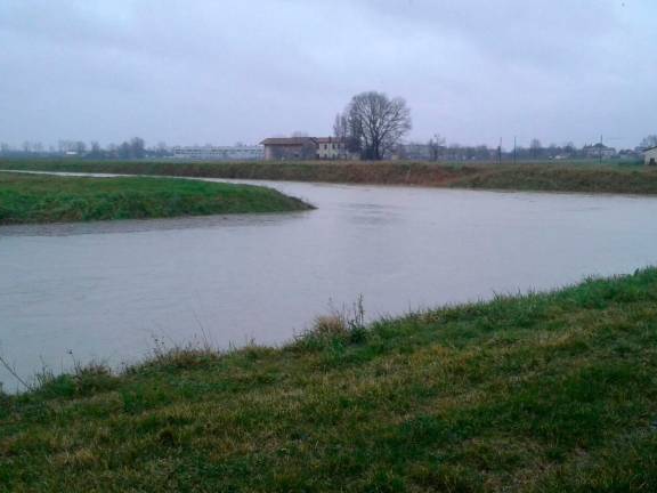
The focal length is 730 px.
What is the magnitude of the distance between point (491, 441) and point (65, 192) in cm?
2485

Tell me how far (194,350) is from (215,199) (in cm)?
2102

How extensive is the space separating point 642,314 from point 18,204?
2052cm

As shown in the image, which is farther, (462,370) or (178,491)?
(462,370)

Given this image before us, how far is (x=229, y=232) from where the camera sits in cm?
2015

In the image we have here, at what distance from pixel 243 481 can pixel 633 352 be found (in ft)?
11.0

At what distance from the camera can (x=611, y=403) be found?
4.17 m

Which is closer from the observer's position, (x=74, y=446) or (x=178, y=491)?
(x=178, y=491)

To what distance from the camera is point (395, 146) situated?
7473 cm

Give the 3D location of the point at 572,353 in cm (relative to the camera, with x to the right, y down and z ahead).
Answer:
(182, 80, 542)

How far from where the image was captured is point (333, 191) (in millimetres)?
42143

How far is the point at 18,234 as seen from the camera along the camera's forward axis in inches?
770

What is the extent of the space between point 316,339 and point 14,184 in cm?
2780

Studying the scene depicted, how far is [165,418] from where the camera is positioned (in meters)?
4.24

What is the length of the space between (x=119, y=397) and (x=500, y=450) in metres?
2.61

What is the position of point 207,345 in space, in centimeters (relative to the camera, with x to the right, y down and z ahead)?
(-115, 93, 698)

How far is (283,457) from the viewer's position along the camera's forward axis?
360 centimetres

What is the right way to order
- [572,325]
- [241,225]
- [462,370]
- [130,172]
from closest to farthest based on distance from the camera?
[462,370]
[572,325]
[241,225]
[130,172]

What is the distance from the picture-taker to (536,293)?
9.38 meters

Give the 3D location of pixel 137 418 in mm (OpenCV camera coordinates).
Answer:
(-1108, 997, 4302)

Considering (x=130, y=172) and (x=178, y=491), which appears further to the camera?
(x=130, y=172)

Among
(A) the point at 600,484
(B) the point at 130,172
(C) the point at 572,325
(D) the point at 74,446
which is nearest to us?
(A) the point at 600,484

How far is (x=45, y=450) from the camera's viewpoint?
3.90 metres
